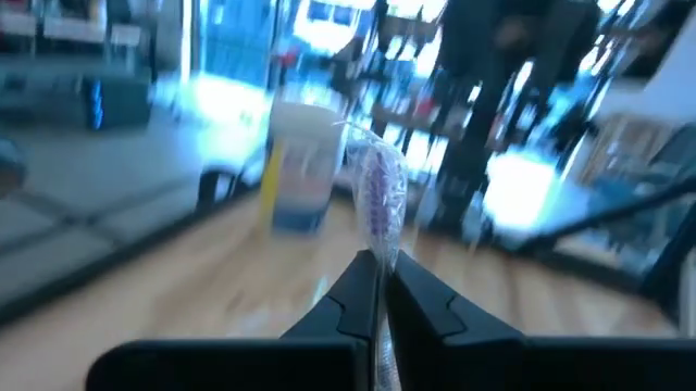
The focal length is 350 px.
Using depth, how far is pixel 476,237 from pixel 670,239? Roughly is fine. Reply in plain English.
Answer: 30 cm
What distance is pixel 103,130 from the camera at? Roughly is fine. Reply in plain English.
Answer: Close to 309 cm.
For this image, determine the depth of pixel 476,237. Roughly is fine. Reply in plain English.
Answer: The camera is 65 cm from pixel 476,237.
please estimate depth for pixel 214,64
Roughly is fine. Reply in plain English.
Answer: 451 cm.
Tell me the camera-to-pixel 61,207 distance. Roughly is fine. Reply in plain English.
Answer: Somewhere near 196 cm.
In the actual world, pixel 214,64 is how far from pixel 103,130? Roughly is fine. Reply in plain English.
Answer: Roughly 187 cm.
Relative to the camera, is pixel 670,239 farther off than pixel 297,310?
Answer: Yes.
